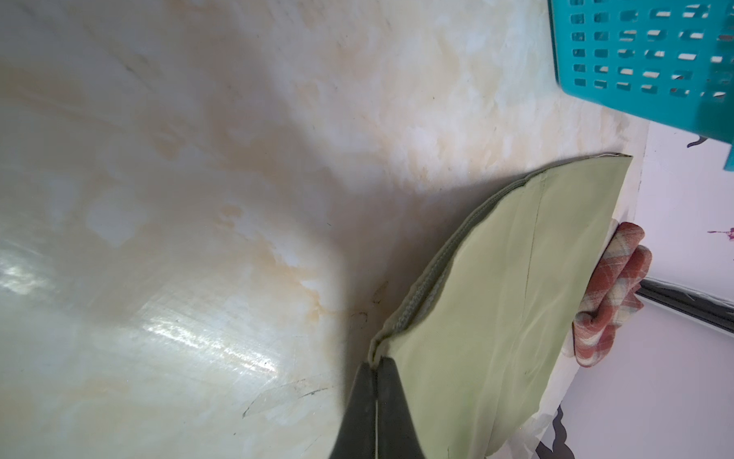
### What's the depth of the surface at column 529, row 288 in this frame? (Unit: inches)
11.4 in.

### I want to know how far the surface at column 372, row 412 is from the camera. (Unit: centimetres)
7.1 cm.

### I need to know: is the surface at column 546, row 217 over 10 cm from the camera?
Yes.

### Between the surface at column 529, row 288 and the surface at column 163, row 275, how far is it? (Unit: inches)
12.4 in.

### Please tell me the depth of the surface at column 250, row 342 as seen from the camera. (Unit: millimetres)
126 mm.

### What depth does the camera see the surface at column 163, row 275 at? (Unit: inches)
3.8 in.

